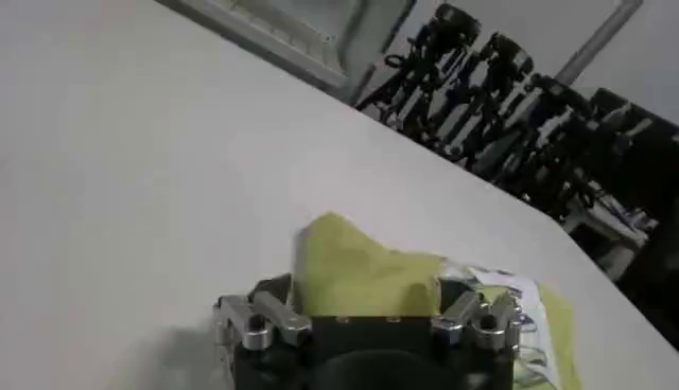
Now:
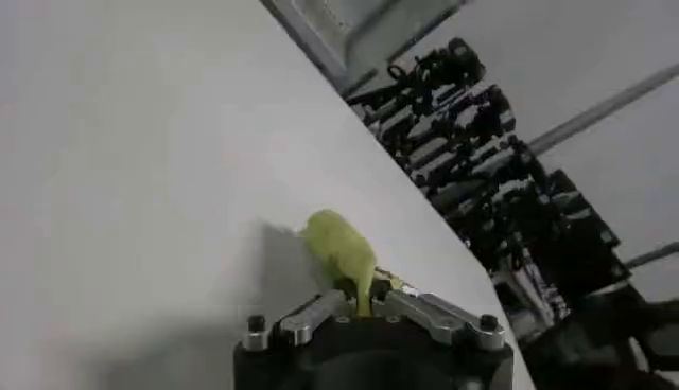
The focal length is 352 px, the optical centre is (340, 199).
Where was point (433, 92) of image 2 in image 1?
[436, 65]
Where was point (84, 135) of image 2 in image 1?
[145, 215]
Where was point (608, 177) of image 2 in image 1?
[660, 76]
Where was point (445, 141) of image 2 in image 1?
[466, 107]
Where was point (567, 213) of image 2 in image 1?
[624, 130]
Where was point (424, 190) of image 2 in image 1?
[462, 162]
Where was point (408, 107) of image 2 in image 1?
[418, 88]
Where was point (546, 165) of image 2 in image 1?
[583, 90]
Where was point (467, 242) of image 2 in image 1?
[525, 197]
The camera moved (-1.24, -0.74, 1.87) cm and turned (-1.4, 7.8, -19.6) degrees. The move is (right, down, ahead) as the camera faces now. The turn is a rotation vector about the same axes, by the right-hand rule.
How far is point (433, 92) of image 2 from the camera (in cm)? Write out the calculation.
Match in image 1: (436, 65)
Lens distortion: small
Without the rotation = (436, 65) rotated by (1.4, -7.8, 19.6) degrees = (427, 91)
Parallax in x = 427 - 433 = -6 px, too small to triangulate
Depth ≈ 114.5 cm
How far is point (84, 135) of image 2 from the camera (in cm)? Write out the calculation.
Match in image 1: (145, 215)
Lens distortion: small
Without the rotation = (145, 215) rotated by (1.4, -7.8, 19.6) degrees = (86, 126)
Parallax in y = 126 - 135 = -9 px, too small to triangulate
Depth ≈ 16.6 cm
